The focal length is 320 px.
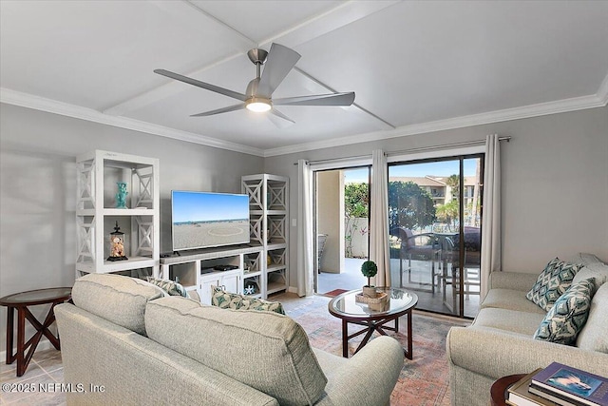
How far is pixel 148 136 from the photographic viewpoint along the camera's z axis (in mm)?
3916

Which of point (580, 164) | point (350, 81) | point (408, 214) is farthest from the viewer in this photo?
point (408, 214)

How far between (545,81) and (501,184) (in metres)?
1.19

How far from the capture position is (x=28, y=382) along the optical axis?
2.51 m

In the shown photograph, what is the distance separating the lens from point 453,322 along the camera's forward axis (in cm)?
374

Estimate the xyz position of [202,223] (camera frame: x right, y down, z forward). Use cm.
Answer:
(-130, 27, 414)

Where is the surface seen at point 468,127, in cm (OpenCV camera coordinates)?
(190, -86, 372)

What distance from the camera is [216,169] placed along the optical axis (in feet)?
15.6

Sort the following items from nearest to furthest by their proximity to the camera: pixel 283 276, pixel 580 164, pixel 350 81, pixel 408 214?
1. pixel 350 81
2. pixel 580 164
3. pixel 408 214
4. pixel 283 276

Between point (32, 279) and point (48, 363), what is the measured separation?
78 cm

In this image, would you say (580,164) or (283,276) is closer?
(580,164)

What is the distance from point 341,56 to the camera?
2.22 meters

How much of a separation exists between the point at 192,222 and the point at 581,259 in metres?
4.03

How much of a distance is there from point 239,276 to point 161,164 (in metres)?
1.78

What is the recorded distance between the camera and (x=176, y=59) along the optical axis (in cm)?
224

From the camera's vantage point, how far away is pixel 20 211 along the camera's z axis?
9.64 feet

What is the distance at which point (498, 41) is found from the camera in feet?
6.63

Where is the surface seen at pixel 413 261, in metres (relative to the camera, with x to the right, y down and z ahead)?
(1.46, 0.78, 4.29)

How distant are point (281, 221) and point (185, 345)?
411 cm

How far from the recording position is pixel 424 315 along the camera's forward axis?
4027 mm

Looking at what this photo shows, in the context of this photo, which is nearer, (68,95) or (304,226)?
(68,95)

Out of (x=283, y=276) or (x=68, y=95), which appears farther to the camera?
(x=283, y=276)

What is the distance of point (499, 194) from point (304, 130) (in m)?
2.39
